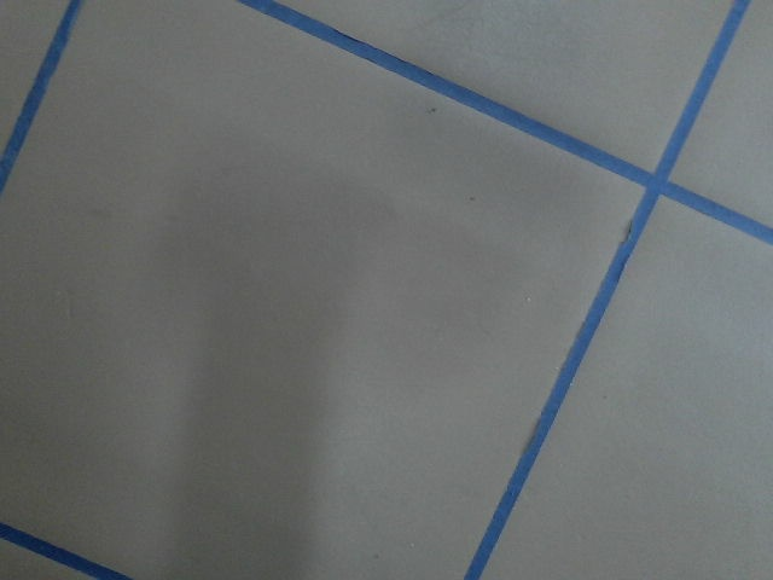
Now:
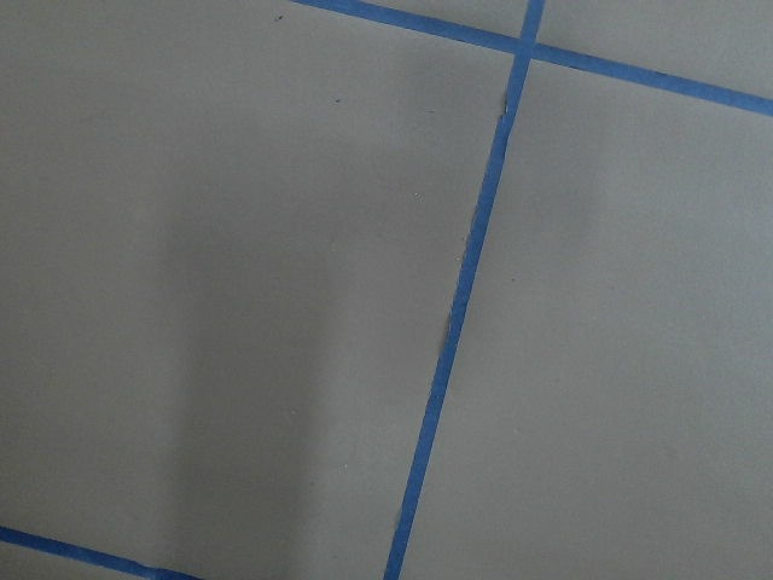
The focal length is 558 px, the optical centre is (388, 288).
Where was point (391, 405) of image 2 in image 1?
[467, 494]
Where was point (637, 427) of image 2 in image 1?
[690, 552]
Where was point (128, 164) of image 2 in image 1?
[259, 219]
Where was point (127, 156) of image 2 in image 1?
[259, 211]
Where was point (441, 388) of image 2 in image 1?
[517, 486]
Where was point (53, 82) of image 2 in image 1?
[200, 126]
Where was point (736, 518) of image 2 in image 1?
out of view
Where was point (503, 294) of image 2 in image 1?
[592, 408]
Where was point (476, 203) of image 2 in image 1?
[583, 319]
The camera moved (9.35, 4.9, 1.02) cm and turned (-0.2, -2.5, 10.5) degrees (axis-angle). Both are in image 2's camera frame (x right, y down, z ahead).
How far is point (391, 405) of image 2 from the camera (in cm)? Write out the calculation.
Match in image 1: (467, 494)
Lens distortion: small
Corrected for the turn = (467, 494) rotated by (0.2, 2.5, -10.5) degrees = (528, 473)
Disparity in x = 528 - 391 = 137 px
Pixels from centre = 528 - 388 = 140 px
Depth = (focal length * move right - pixels from centre * move ahead) / disparity = (558 * 9.35 - 140 * 1.02) / 137 = (5217.3 - 142.8) / 137 = 5074.5 / 137 = 37.0 cm
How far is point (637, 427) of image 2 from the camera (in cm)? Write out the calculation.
Match in image 1: (690, 552)
Lens distortion: small
Corrected for the turn = (690, 552) rotated by (0.2, 2.5, -10.5) degrees = (766, 494)
Disparity in x = 766 - 637 = 129 px
Pixels from centre = 766 - 388 = 378 px
Depth = (focal length * move right - pixels from centre * move ahead) / disparity = (558 * 9.35 - 378 * 1.02) / 129 = (5217.3 - 385.56) / 129 = 4831.74 / 129 = 37.5 cm
